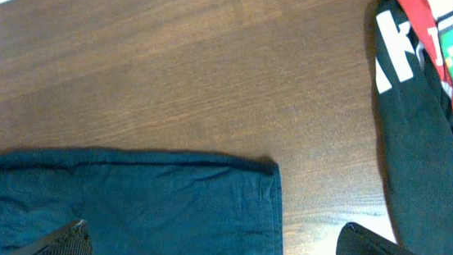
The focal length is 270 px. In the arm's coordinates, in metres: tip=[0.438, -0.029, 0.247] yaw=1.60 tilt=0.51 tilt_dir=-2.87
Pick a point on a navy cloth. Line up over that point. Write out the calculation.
Navy cloth: at (180, 209)
Spot straight below the gripper: (240, 177)
Error right in the image ≈ -0.079 m
Error up in the image ≈ -0.045 m
Image right, in the arm's axes = (cos(yaw), sin(yaw)) = (cos(1.60), sin(1.60)) = (-0.029, 1.000)
Image up, in the arm's axes = (-sin(yaw), cos(yaw)) = (-1.000, -0.029)
Move = error right * image right + error up * image up = -0.079 * (-0.029, 1.000) + (-0.045) * (-1.000, -0.029) = (0.047, -0.078) m
Target = tip + move = (0.438, -0.029) + (0.047, -0.078) = (0.485, -0.107) m
Distance to move = sqrt(0.047^2 + (-0.078)^2) = 0.091 m
Already lined up (within 0.02 m)? 0.091 >= 0.02, so no
